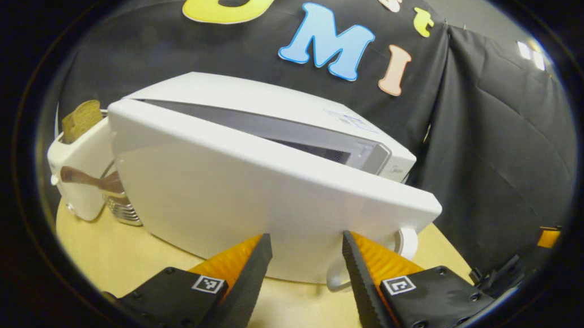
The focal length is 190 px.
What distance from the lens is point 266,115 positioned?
0.184 m

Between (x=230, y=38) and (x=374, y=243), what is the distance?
654 mm

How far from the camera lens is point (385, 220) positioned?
0.123 meters

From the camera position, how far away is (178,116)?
0.355 ft

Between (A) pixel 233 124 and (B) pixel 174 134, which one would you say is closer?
(B) pixel 174 134

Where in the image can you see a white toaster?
[85, 199]

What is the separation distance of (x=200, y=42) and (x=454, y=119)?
51.75 inches

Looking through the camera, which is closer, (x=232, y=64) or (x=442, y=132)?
(x=232, y=64)

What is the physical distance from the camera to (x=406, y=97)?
0.795 meters

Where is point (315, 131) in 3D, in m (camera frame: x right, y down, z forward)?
(0.027, -0.043, 0.206)

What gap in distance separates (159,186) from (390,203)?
0.614ft

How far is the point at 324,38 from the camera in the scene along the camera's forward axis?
0.515 metres

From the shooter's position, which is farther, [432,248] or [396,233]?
[432,248]

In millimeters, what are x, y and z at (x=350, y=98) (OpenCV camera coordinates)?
(255, -336, 732)

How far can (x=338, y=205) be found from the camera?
117 millimetres

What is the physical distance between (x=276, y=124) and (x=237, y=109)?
0.046 m

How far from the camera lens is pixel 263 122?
0.185 meters

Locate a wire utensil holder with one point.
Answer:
(122,209)

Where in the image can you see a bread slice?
(81, 118)

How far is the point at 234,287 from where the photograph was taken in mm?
65
